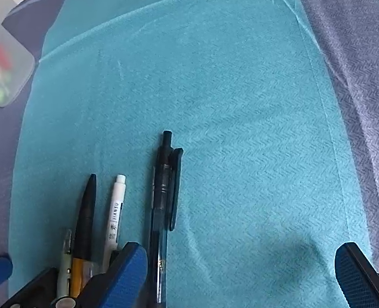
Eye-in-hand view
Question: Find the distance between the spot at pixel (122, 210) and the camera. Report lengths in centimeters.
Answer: Roughly 16.8 centimeters

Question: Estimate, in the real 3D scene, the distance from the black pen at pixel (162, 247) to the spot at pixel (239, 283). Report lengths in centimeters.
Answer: Roughly 4.4 centimeters

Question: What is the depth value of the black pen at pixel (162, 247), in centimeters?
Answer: Roughly 14.5 centimeters

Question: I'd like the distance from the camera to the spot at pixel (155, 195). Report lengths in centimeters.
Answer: Roughly 15.5 centimeters

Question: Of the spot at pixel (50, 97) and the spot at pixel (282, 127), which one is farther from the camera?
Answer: The spot at pixel (50, 97)

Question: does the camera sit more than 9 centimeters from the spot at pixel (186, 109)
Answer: Yes

